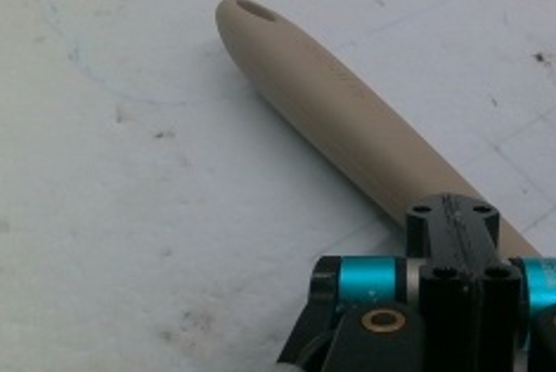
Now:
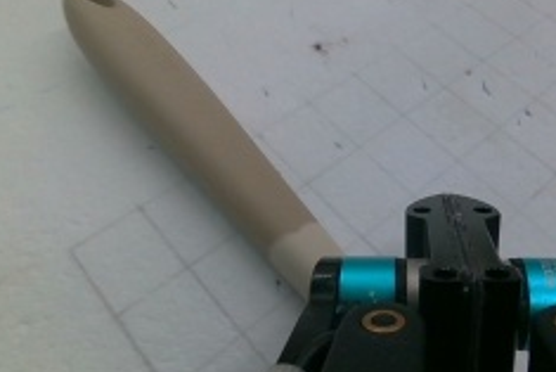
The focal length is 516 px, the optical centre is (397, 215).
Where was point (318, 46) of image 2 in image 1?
[539, 56]
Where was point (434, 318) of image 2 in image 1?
on the gripper
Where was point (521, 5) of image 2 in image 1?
out of view
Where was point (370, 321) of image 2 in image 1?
on the gripper
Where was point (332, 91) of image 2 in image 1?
out of view
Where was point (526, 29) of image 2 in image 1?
out of view
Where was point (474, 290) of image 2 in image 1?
on the gripper
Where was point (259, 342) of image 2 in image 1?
out of view
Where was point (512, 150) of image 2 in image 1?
out of view
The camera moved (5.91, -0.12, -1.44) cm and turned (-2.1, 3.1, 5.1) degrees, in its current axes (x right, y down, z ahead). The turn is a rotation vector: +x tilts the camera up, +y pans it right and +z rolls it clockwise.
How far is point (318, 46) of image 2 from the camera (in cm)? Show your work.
In image 1: (539, 56)
Lens distortion: small
With the camera's turn undone = (539, 56) rotated by (2.1, -3.1, -5.1) degrees = (496, 26)
Disparity in x = 496 − 318 = 178 px
Pixels from centre = 496 − 397 = 99 px
Depth = (focal length × move right − pixels from centre × move ahead) / disparity = (516 × 5.91 − 99 × (-1.44)) / 178 = (3049.56 − (-142.56)) / 178 = 3192.12 / 178 = 17.9 cm
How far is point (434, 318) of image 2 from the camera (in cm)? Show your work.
In image 1: it moves with the camera, so can't triangulate
Estimated depth ≈ 7.2 cm
